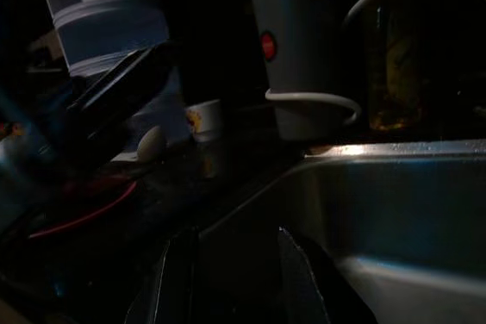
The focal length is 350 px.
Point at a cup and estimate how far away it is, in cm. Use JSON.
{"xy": [208, 117], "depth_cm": 74.5}
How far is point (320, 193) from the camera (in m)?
0.518
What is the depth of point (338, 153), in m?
0.508
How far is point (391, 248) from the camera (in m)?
0.493
